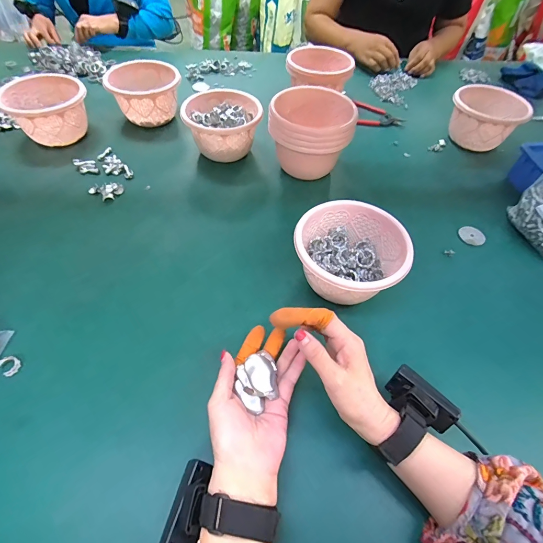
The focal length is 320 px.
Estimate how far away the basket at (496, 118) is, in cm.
71.7
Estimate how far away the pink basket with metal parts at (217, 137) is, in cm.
63.9
